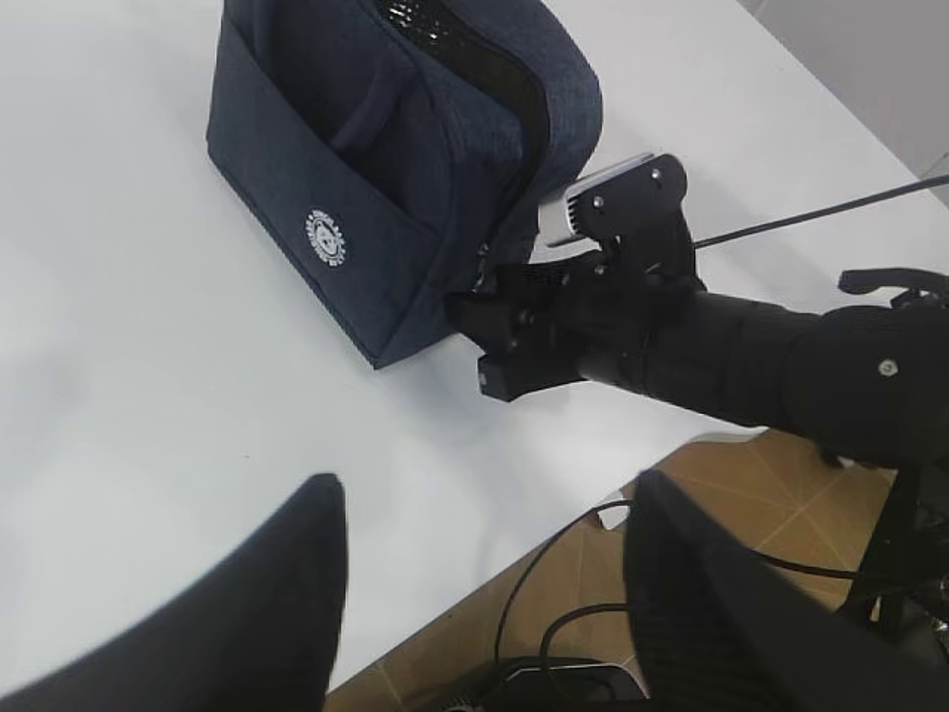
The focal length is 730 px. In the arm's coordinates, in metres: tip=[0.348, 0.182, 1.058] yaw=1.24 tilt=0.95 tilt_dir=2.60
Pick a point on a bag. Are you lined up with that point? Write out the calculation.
Bag: pixel (393, 137)
Where the gripper would land if lowered straight down: (306, 696)
Offset right in the picture ~ -0.004 m
Offset up in the picture ~ 0.230 m
Picture right, in the arm's axes = (cos(yaw), sin(yaw)) = (cos(1.24), sin(1.24)) = (0.325, 0.946)
Picture up, in the arm's axes = (-sin(yaw), cos(yaw)) = (-0.946, 0.325)
Move = offset right * picture right + offset up * picture up = -0.004 * (0.325, 0.946) + 0.230 * (-0.946, 0.325) = (-0.219, 0.071) m
Target = tip + move = (0.348, 0.182) + (-0.219, 0.071) = (0.129, 0.253) m
Length of the move = sqrt((-0.219)**2 + 0.071**2) = 0.230 m
Lined up (within 0.02 m)? 0.230 >= 0.02, so no
